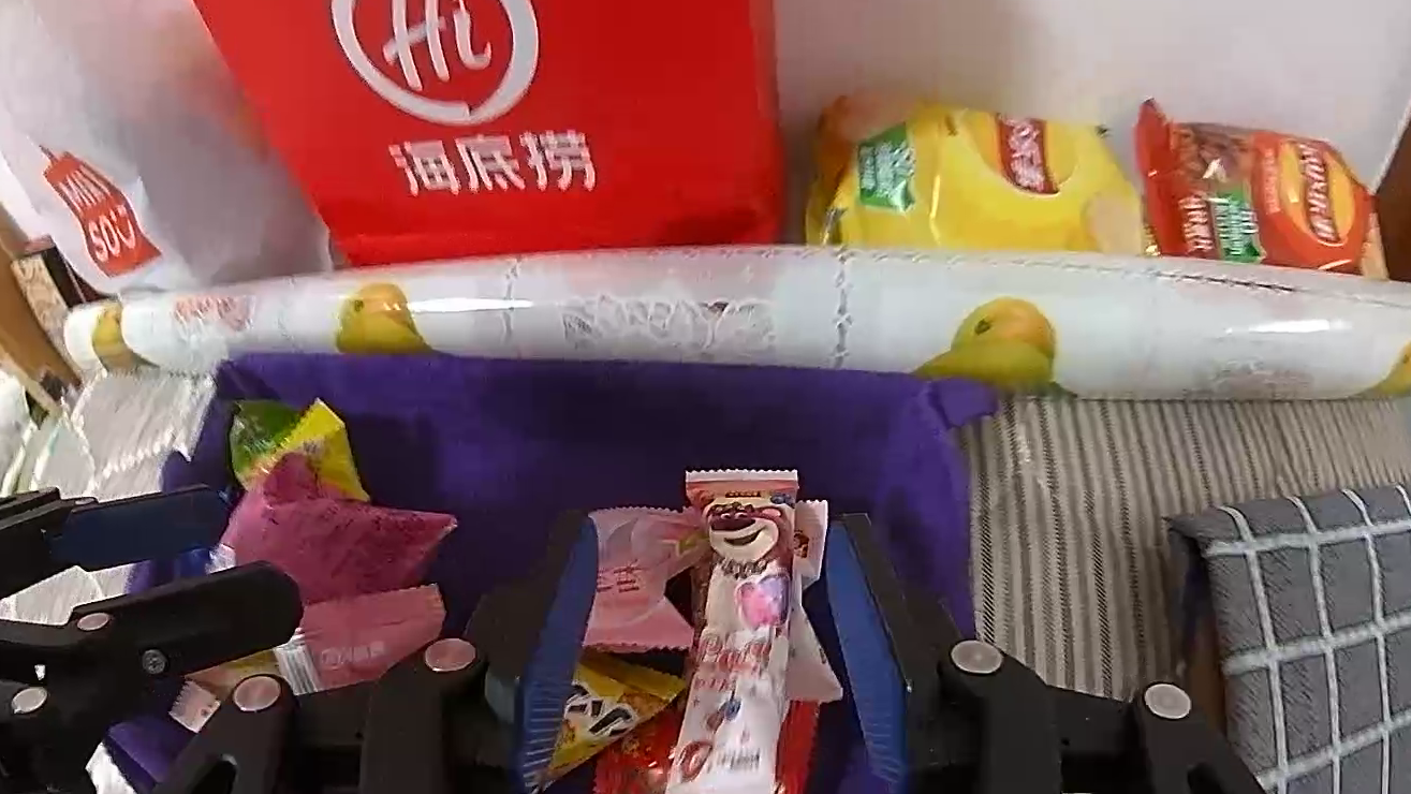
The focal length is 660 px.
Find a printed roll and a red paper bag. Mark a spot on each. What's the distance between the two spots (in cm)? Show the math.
Printed roll: at (754, 309), depth ≈ 23.0 cm
Red paper bag: at (508, 41), depth ≈ 20.0 cm
Difference in the image plane ≈ 12.5 cm
Depth difference = 23.0 − 20.0 = 3.0 cm
Straight-line distance = √(difference in the image plane² + depth difference²) = √(12.5² + 3.0²) = 12.9 cm
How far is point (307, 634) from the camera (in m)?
0.14
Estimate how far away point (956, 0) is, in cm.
28.1
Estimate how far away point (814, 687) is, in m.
0.18
